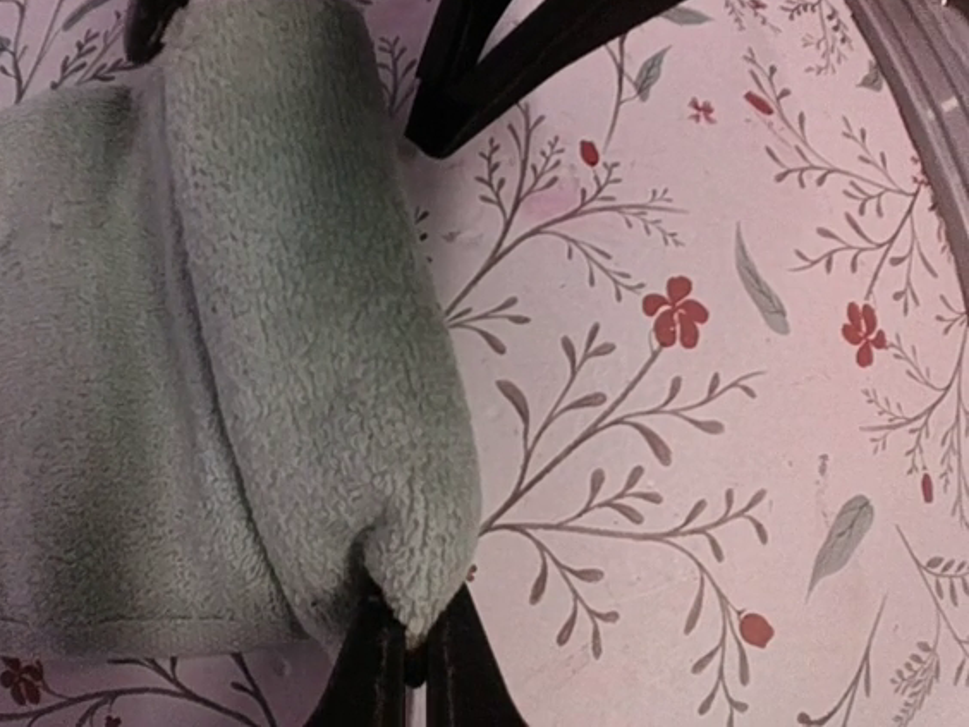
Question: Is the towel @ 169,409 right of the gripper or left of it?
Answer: Left.

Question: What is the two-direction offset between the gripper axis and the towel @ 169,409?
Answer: Left: 0.048 m / up: 0.024 m.

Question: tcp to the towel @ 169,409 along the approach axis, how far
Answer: 0.024 m.

